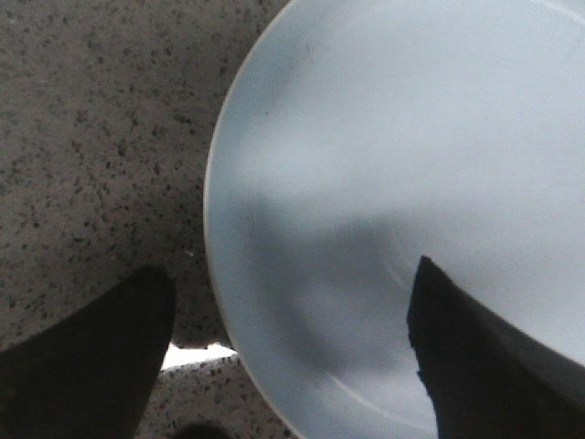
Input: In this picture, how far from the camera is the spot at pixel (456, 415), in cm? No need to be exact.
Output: about 10 centimeters
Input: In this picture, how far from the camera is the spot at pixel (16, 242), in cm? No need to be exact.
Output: about 15 centimeters
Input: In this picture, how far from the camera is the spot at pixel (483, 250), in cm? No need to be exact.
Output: about 16 centimeters
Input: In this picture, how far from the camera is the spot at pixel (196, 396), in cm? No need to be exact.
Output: about 15 centimeters
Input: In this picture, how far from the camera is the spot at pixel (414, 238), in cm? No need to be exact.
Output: about 16 centimeters
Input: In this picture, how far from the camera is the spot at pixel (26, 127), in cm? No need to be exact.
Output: about 16 centimeters
